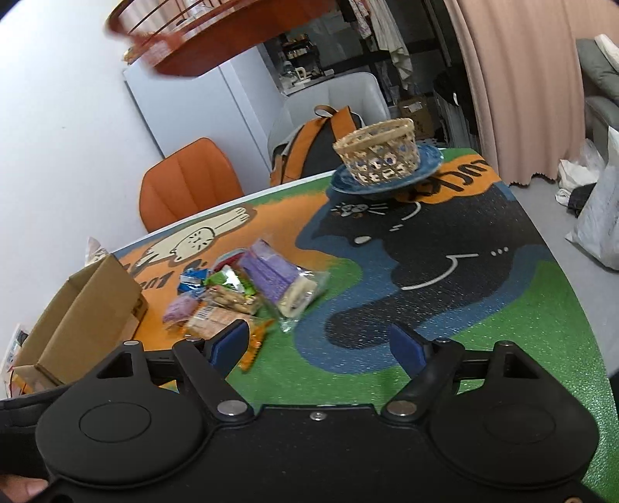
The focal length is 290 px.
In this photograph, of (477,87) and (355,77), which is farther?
(477,87)

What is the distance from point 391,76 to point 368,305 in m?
3.211

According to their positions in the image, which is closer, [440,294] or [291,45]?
[440,294]

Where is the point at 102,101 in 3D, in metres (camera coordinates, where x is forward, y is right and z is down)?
(0.888, -0.970, -0.689)

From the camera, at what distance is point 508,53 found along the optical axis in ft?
3.114

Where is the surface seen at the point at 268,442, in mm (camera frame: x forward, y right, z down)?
(47, -10, 36)

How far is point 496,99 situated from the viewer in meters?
1.122

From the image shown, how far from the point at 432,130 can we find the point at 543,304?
278.2cm

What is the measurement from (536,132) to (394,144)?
1.529m

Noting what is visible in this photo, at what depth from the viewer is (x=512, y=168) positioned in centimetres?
133.0

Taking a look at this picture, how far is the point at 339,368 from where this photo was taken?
0.197 meters

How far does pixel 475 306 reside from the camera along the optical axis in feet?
0.623

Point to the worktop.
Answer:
[483, 344]

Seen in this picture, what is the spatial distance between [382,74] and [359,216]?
3.070 meters

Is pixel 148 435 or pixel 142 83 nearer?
pixel 148 435

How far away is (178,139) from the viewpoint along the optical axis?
3.786ft

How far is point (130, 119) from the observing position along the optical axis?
104.7 centimetres

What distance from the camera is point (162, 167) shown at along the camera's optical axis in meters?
1.136
